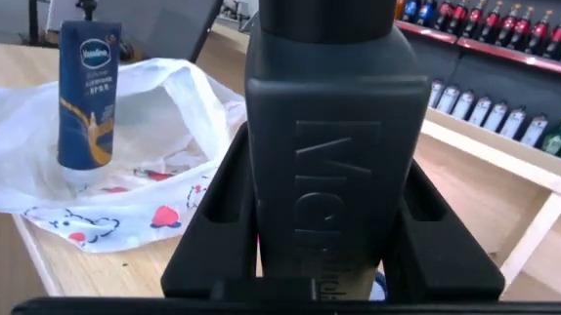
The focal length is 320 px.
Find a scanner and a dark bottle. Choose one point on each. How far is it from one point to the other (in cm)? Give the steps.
Scanner: at (323, 194), depth ≈ 7.0 cm
Dark bottle: at (329, 159), depth ≈ 6.4 cm
Offset in the image plane ≈ 0.8 cm
Depth offset = 7.0 − 6.4 = 0.6 cm
Straight-line distance = √(offset in the image plane² + depth offset²) = √(0.8² + 0.6²) = 1.0 cm
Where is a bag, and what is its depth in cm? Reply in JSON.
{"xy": [191, 121], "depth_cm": 44.9}
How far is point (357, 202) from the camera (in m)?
0.07
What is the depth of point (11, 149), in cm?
36.5
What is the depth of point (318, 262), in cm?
8.5
